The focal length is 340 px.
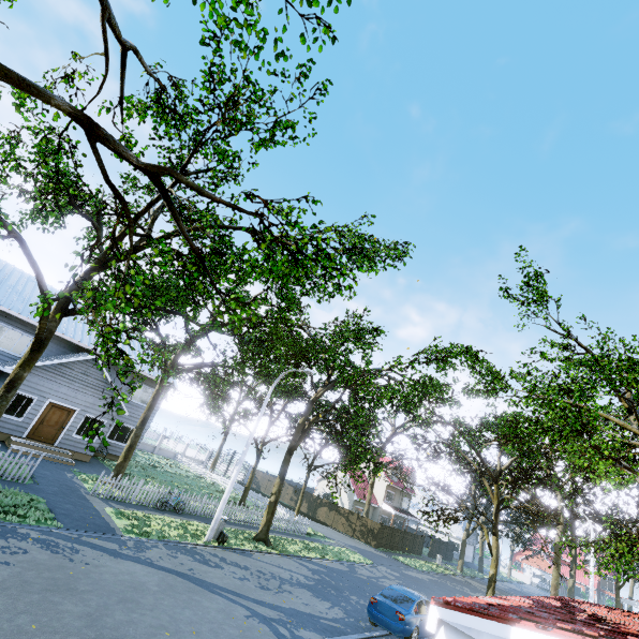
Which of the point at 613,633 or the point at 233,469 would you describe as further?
the point at 233,469

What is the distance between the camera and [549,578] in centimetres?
6590

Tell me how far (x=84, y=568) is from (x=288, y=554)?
12.1 meters

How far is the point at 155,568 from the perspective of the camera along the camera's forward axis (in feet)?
36.3

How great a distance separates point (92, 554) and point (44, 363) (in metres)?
13.5

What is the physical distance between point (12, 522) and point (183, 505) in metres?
9.30

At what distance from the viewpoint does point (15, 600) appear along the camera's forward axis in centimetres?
717

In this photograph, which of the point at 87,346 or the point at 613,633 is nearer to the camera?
the point at 613,633

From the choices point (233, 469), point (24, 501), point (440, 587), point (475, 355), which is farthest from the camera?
point (233, 469)

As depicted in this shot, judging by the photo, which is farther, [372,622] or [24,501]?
[372,622]

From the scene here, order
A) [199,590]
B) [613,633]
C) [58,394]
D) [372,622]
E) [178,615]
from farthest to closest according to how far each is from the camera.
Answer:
[58,394]
[372,622]
[199,590]
[178,615]
[613,633]

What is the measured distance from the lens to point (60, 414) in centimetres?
2049

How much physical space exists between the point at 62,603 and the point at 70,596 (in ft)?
1.15

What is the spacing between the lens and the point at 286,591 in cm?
1335

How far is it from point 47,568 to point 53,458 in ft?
40.3

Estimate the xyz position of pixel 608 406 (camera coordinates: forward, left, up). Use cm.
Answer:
(4654, -4002, -1211)

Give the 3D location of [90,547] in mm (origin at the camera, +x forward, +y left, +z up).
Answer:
(10852, 7095, -7087)

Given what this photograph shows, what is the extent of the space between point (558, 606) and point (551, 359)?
7785 millimetres

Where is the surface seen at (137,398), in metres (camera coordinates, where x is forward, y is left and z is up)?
(26.43, 13.77, -6.00)

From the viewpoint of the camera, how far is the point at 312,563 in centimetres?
1902

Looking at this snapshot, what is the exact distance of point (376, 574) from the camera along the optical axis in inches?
882

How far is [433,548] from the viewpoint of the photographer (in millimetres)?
43244

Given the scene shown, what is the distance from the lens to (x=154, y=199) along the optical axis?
1247cm
